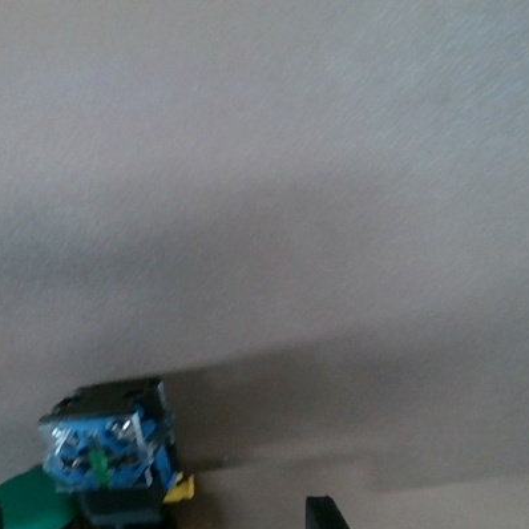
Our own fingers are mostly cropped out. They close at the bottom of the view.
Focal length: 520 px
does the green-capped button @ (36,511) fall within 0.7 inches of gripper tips no
